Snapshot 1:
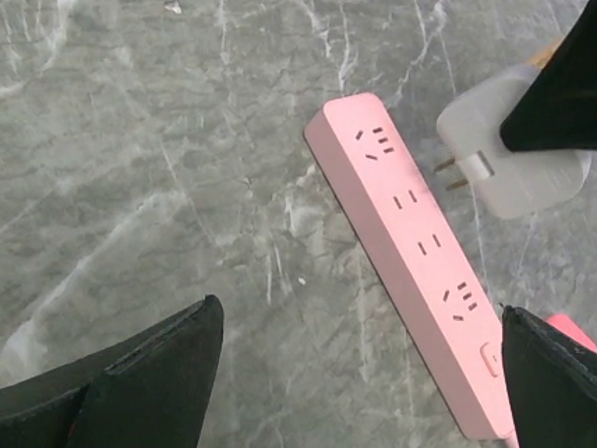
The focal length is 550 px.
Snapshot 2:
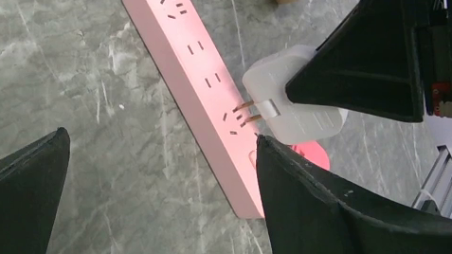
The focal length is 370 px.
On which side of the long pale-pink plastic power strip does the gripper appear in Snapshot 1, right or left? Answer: left
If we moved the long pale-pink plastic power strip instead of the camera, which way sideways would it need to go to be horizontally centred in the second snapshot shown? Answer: right
